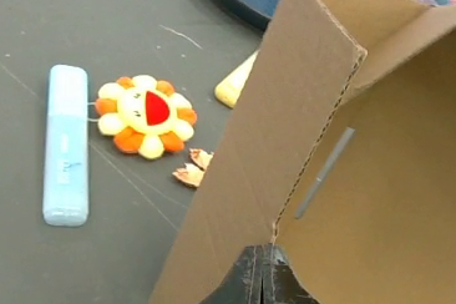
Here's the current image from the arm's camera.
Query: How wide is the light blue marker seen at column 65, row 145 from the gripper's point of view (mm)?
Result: 23 millimeters
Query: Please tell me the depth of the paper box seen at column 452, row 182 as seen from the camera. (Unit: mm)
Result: 242 millimeters
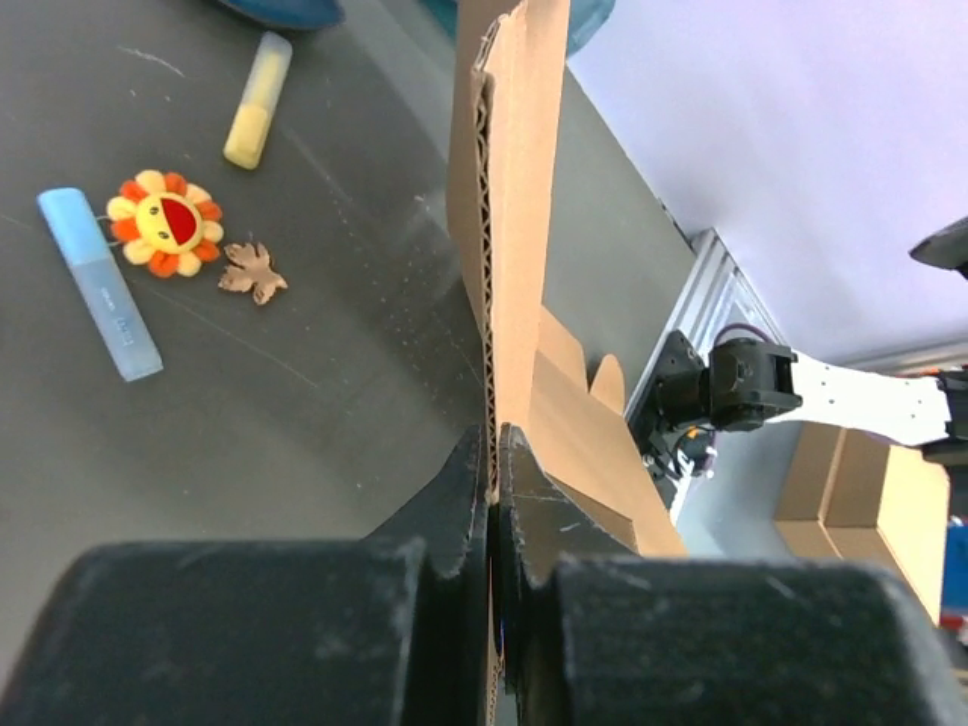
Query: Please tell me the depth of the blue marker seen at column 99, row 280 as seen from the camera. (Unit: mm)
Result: 343 millimeters
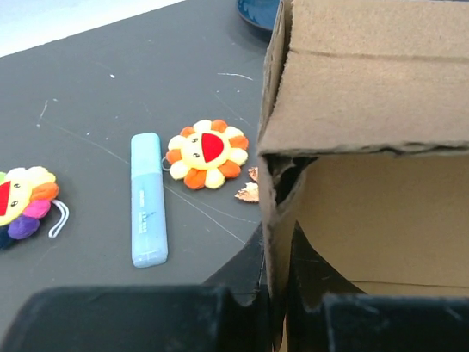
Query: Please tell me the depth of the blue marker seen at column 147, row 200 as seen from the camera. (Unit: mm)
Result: 247 millimeters
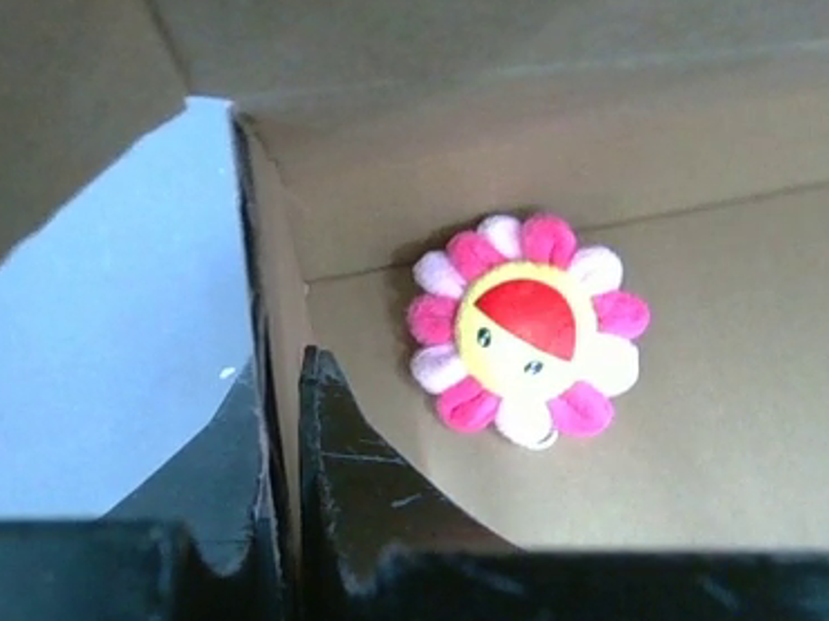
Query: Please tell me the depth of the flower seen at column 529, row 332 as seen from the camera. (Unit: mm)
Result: 245 millimeters
